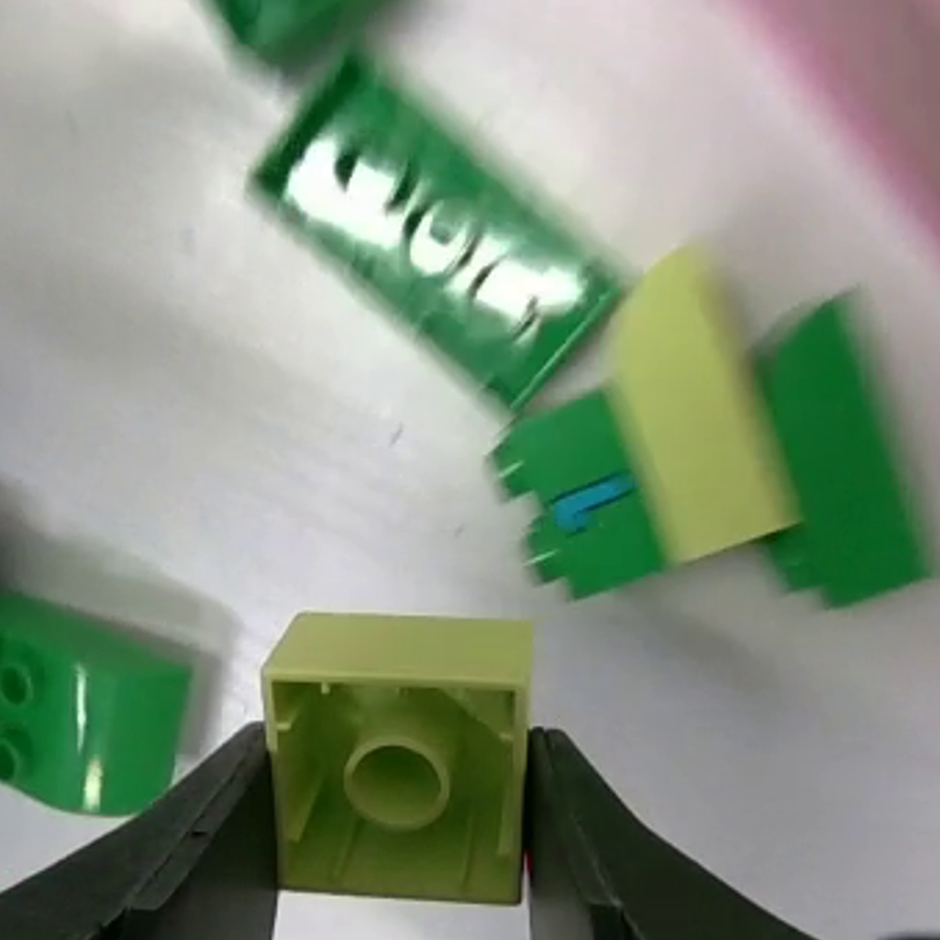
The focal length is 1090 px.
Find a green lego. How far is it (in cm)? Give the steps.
Location: (381, 189)
Edge pixels: (299, 114), (572, 349)
Size in the image = √((572 − 299)² + (349 − 114)²) = 360 px
True size ≈ 6.3 cm
Distance = focal length × true size / size in the image = 1090 × 6.3 / 360 = 19.1 cm
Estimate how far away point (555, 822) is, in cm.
10.8
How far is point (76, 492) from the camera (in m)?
0.223
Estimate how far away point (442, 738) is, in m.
0.132
